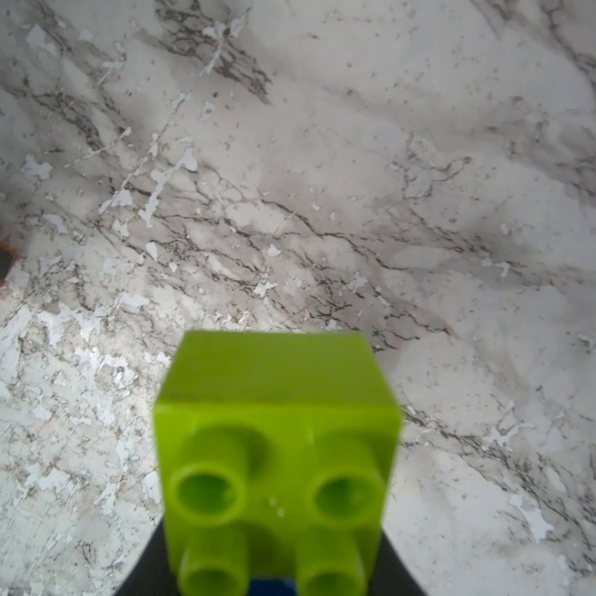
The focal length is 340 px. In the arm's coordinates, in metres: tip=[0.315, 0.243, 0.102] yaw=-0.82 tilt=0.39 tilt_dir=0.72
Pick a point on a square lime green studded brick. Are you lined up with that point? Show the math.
Square lime green studded brick: pixel (277, 416)
Where the gripper would land: (260, 487)
Offset right in the image ≈ 0.002 m
Offset up in the image ≈ 0.035 m
Image right, in the arm's axes = (cos(yaw), sin(yaw)) = (cos(-0.82), sin(-0.82)) = (0.682, -0.731)
Image up, in the arm's axes = (-sin(yaw), cos(yaw)) = (0.731, 0.682)
Move = offset right * image right + offset up * image up = 0.002 * (0.682, -0.731) + 0.035 * (0.731, 0.682) = (0.027, 0.022) m
Goal = tip + move = (0.315, 0.243) + (0.027, 0.022) = (0.342, 0.265) m
Length of the move = sqrt(0.027^2 + 0.022^2) = 0.035 m
Lined up (within 0.02 m)? 0.035 >= 0.02, so no
